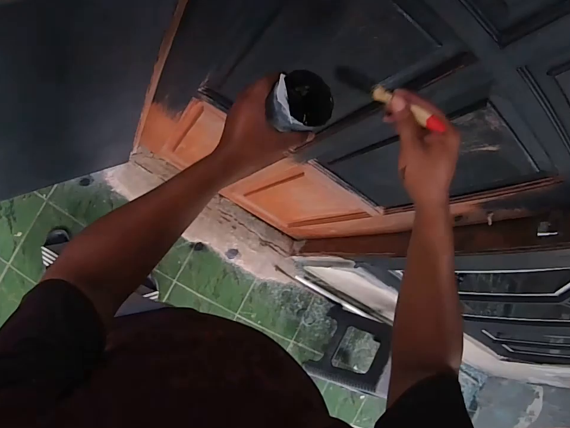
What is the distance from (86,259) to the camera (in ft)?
1.120

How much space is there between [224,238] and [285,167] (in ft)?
1.907

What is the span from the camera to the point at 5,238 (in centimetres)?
110.7

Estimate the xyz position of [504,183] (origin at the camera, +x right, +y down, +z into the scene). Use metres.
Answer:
(0.459, -0.050, 0.662)

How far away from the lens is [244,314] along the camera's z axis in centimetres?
153.4

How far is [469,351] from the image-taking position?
2.193m

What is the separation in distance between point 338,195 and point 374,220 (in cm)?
13.8

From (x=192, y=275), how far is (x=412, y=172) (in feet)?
3.967

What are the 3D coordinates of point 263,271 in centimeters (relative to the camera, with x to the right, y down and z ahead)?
(-9.0, 24.9, 157.3)

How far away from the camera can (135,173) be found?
134.3 cm

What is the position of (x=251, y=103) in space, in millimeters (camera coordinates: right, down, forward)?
(-44, -149, 482)

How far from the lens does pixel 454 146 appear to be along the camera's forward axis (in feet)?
1.283

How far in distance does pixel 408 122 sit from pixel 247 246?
1202 mm

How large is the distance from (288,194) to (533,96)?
867 millimetres

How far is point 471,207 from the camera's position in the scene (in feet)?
2.450

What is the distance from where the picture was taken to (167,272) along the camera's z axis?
54.17 inches

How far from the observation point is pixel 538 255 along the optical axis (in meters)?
0.798
